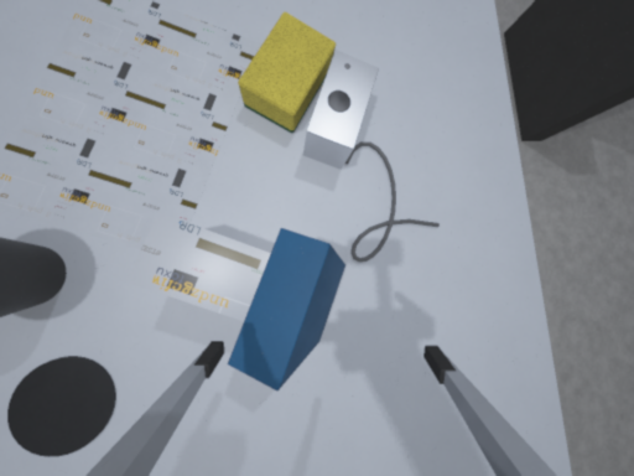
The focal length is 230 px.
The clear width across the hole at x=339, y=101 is 1.0 inches.
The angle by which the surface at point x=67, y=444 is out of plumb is 90 deg.
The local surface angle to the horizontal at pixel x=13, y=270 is 81 deg.
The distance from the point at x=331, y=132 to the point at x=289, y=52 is 4.4 inches.
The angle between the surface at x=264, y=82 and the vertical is 90 deg.
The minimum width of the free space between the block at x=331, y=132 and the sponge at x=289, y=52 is 0.3 inches.
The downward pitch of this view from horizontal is 80 deg.
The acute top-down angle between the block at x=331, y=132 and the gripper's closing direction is 73 deg.
